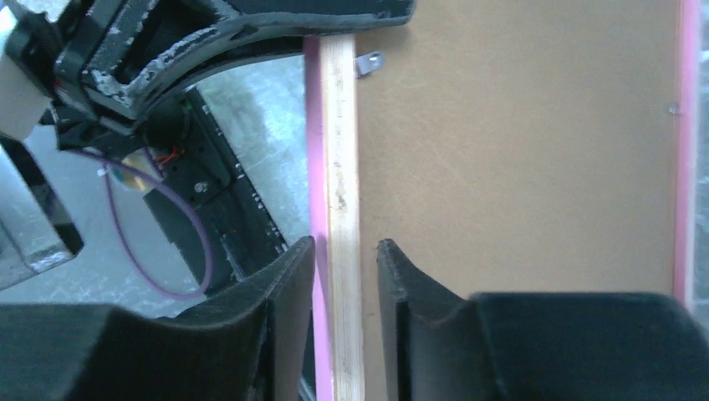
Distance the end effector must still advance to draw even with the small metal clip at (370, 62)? 7.8 cm
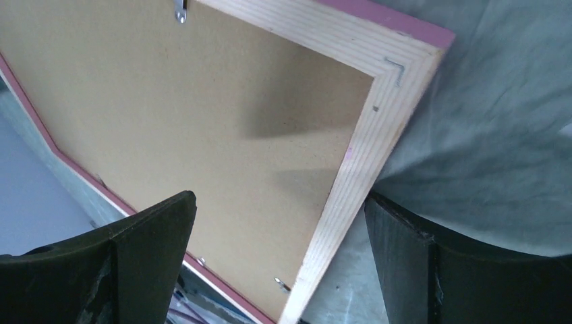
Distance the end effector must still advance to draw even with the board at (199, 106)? 5.8 cm
